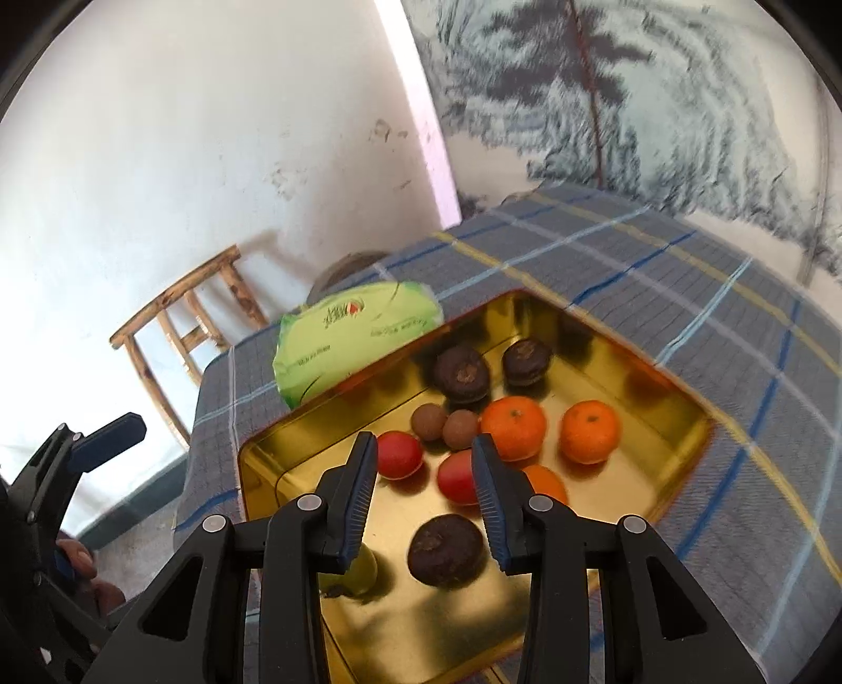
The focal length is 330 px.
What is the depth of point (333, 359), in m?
0.222
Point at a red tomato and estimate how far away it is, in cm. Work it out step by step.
Position in the image: (399, 455)
Endpoints: (400, 430), (401, 479)
Apparent size = √((401 − 400)² + (479 − 430)²) = 49 px
Physical size ≈ 3.0 cm
Distance = focal length × physical size / apparent size = 330 × 3.0 / 49 = 20.2 cm
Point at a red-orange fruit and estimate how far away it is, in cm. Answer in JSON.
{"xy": [456, 478], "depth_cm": 16.8}
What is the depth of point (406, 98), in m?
0.763
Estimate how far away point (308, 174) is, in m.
0.757
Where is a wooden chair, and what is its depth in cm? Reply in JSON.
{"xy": [170, 294], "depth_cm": 58.0}
